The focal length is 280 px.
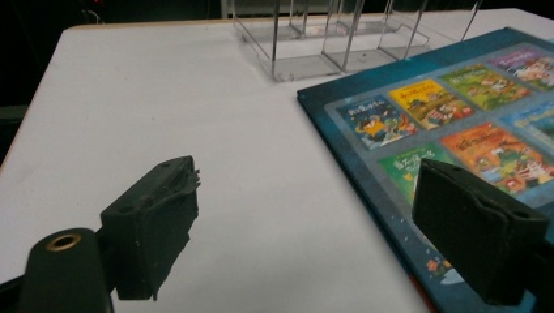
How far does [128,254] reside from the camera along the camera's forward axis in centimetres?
6.4

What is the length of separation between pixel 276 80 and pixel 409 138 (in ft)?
0.453

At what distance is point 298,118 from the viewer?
237 mm

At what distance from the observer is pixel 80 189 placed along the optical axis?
16.7cm

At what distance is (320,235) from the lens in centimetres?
15.5

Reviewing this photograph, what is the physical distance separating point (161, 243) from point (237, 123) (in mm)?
163

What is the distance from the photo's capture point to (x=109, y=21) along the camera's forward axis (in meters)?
1.624

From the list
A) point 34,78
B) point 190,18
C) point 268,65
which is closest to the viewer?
point 268,65

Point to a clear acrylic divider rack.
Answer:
(340, 39)

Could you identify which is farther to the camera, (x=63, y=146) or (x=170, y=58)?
(x=170, y=58)

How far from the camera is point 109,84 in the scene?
0.258 meters

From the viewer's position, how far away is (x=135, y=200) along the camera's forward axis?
6.7 cm

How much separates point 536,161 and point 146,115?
26.8cm

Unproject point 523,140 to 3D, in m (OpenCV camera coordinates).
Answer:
(0.158, -0.011, 0.181)

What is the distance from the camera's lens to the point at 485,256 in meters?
0.067

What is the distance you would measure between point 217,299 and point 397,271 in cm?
8.9

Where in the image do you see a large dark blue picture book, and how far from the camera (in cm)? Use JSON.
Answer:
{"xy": [457, 123], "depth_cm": 19.9}

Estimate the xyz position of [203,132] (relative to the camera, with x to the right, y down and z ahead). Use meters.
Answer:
(-0.056, -0.019, 0.214)

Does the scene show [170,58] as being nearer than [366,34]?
Yes
